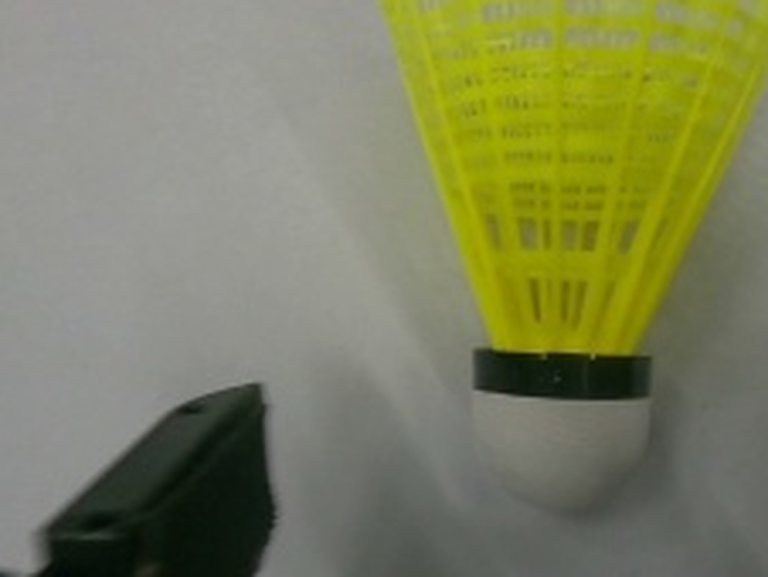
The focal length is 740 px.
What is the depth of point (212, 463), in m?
0.077
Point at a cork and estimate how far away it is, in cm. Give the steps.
Position in the image: (562, 439)
Edge pixels: (477, 427), (647, 435)
Span in pixels = sqrt((647 - 477)^2 + (435 - 427)^2) = 170 px
Physical span ≈ 2.4 cm
Distance from the camera = focal length * physical span / span in pixels = 740 * 2.4 / 170 = 10.4 cm
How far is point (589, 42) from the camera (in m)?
0.089
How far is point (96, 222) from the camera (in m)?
0.134
